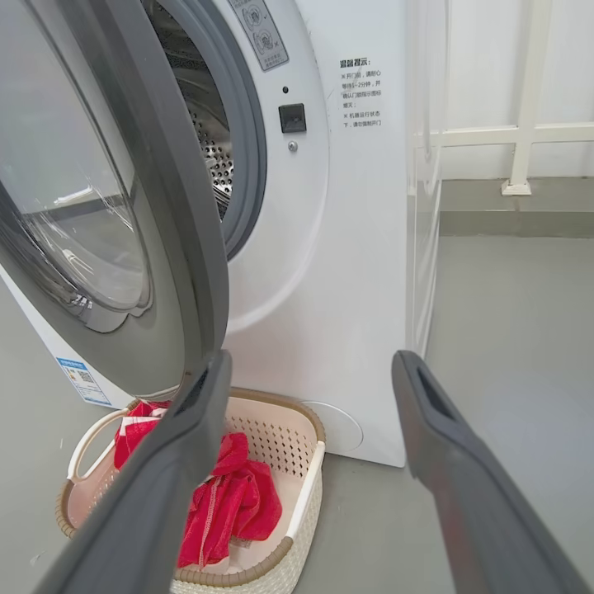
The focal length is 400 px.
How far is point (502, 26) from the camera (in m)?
1.060
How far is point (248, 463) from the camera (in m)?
0.568
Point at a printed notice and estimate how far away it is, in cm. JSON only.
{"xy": [359, 73], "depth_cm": 29.9}
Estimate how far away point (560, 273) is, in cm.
95.7
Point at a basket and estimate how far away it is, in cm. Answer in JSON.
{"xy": [282, 426], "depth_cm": 56.9}
